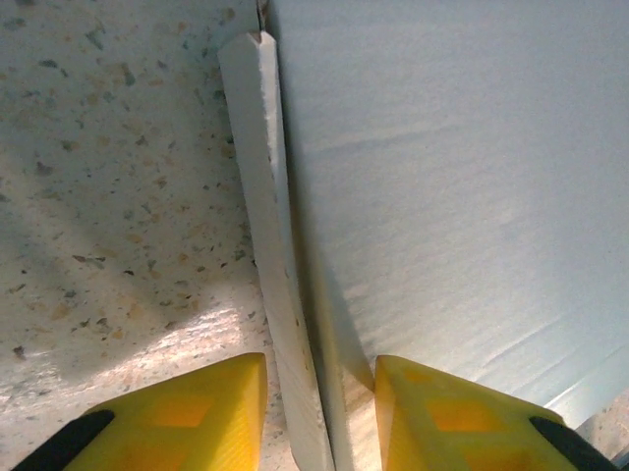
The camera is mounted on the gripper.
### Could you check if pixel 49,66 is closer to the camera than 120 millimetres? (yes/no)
Yes

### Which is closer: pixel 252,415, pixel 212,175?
Pixel 252,415 is closest.

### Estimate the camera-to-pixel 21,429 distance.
About 92 millimetres.

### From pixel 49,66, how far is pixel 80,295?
51 millimetres or so.

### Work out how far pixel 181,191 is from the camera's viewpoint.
About 97 millimetres from the camera.

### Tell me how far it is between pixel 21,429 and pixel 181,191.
Straight line: 69 millimetres.

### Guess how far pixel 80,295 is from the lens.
Looks like 91 millimetres.

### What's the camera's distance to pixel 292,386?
Roughly 115 millimetres.

